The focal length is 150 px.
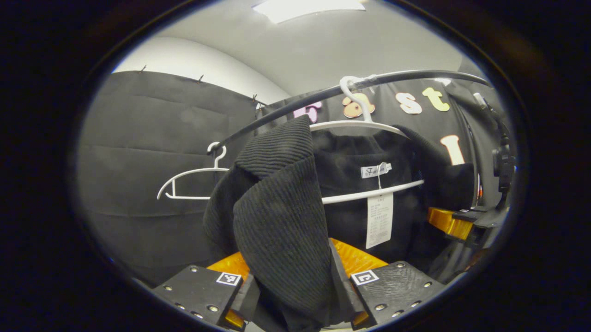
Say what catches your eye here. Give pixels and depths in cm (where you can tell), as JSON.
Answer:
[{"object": "light panel", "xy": [309, 7]}, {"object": "black rail", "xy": [295, 106], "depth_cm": 26.1}, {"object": "black knit garment", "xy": [277, 221], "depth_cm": 9.0}, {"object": "empty white hanger", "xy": [194, 184]}, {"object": "white paper tag", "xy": [379, 219], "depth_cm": 18.1}, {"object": "black booth wall", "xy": [152, 138]}]

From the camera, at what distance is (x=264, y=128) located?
52.22 inches

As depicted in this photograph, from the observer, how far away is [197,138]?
2.796 feet

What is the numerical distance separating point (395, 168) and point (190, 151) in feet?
3.44

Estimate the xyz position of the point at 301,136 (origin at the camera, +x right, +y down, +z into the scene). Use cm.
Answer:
(0.5, -3.1, 12.4)

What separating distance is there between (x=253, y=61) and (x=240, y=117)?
5.119 ft

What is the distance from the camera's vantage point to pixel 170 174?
650 mm

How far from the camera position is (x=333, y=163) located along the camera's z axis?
191 mm

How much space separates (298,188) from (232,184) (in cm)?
6.9

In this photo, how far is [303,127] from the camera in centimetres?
13.0

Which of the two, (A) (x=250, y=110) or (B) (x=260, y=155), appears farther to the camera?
(A) (x=250, y=110)

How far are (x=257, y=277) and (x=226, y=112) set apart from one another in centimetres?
134.3

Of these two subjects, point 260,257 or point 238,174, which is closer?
point 260,257

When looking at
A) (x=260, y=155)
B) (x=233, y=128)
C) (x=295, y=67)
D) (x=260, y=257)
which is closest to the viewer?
(x=260, y=257)

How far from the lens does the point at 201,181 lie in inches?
32.39

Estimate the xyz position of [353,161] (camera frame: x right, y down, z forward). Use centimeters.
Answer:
(8.2, -1.1, 19.5)

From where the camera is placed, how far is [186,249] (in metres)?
0.59

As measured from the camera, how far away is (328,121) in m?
1.07
